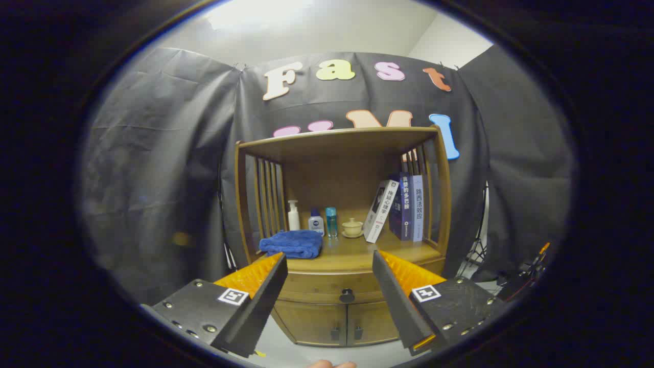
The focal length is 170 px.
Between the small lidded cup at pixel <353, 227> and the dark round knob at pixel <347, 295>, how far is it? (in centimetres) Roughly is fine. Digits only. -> 31
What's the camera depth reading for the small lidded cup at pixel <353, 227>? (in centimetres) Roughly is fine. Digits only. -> 61
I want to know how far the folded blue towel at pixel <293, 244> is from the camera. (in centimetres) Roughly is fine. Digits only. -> 45
